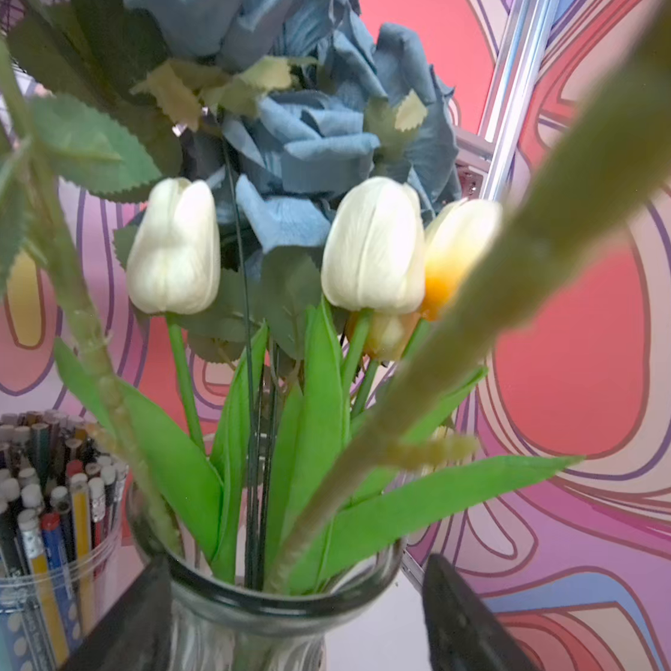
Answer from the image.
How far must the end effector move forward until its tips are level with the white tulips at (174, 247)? 6.9 centimetres
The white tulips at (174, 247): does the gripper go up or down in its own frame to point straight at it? up
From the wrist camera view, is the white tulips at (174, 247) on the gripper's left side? yes
